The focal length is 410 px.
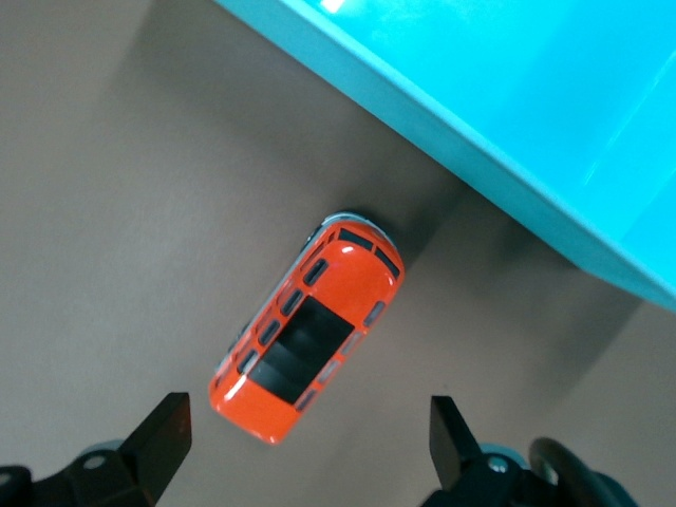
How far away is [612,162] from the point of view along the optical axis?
24.1 centimetres

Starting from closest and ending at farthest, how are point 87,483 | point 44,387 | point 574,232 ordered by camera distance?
point 87,483
point 574,232
point 44,387

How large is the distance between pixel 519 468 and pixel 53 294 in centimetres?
25.2

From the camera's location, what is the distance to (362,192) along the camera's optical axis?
0.24 meters

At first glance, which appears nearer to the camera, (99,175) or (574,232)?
(574,232)

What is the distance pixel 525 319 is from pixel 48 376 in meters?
0.29

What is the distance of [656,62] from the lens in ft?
0.76

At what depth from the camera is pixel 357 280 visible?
191mm

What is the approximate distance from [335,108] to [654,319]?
242mm

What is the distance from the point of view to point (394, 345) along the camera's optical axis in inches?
9.95

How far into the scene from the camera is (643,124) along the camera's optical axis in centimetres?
23.8

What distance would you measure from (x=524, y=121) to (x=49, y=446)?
34.6 cm

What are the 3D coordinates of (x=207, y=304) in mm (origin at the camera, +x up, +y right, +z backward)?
(-29, -79, -242)

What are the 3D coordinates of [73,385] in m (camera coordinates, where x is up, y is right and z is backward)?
(-0.078, -0.161, -0.244)

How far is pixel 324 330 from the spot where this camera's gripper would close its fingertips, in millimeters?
38

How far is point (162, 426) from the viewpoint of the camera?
0.13 metres

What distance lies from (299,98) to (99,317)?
172 millimetres

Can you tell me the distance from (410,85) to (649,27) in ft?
0.64

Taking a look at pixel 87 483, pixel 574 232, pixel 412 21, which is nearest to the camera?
pixel 87 483

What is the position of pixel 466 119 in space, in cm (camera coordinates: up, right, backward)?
(7.7, 7.1, -23.1)

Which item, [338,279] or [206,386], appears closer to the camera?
[338,279]

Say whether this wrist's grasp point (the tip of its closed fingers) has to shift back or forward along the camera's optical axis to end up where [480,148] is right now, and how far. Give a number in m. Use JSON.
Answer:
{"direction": "back", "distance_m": 0.027}

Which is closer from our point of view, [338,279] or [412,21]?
[338,279]

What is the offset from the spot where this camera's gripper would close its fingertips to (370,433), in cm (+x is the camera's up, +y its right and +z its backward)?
(-5.5, 3.0, -9.8)

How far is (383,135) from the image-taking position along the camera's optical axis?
9.11 inches

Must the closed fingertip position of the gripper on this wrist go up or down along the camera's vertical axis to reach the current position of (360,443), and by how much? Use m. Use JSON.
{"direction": "down", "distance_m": 0.061}

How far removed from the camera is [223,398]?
0.20 metres
